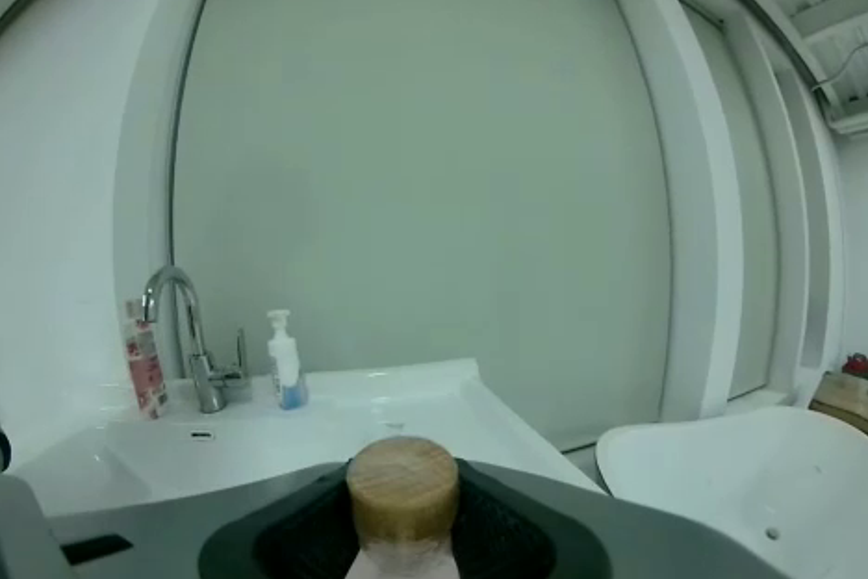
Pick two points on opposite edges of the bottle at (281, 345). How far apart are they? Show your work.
Physical size: about 16.8 cm
Opposite edges: (275, 311), (294, 408)
Apparent size = sqrt((294 - 275)^2 + (408 - 311)^2) = 99 px
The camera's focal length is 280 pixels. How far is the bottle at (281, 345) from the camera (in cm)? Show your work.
Depth = focal length * physical size / apparent size = 280 * 16.8 / 99 = 47.5 cm
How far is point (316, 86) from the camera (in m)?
0.58
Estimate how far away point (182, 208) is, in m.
0.60
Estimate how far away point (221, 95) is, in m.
0.56
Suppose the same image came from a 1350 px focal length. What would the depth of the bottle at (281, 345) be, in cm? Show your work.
Depth = focal length * physical size / apparent size = 1350 * 16.8 / 99 = 229.1 cm
